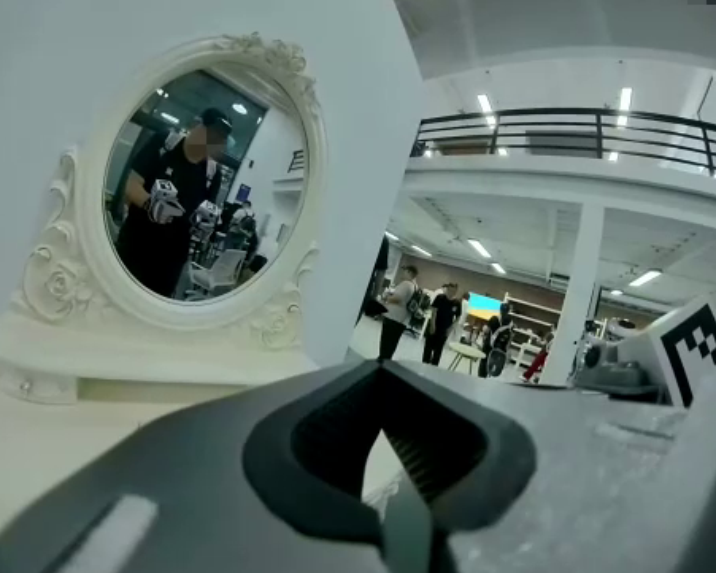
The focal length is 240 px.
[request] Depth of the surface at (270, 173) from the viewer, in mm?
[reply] 544 mm, roughly.
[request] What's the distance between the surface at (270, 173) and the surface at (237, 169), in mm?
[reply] Looks like 85 mm.
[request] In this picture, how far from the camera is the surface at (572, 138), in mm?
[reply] The camera is 1738 mm from the surface at (572, 138).
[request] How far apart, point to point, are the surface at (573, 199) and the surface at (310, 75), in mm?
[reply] It's about 2477 mm.
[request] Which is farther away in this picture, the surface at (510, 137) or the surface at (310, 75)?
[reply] the surface at (510, 137)
